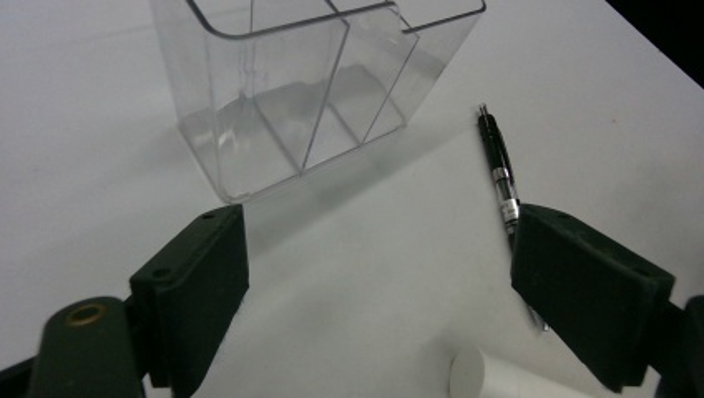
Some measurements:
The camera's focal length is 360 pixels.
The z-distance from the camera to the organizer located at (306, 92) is 13.1 centimetres.
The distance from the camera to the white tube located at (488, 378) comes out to 14.9 centimetres.
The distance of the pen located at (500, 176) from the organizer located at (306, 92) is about 14.8 centimetres.
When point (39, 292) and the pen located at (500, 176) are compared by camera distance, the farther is the pen located at (500, 176).
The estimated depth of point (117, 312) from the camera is 6.1 centimetres.
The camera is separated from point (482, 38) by 30.1 centimetres.
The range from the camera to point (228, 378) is 14.5 centimetres.
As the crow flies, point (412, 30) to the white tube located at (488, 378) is 14.4 centimetres.
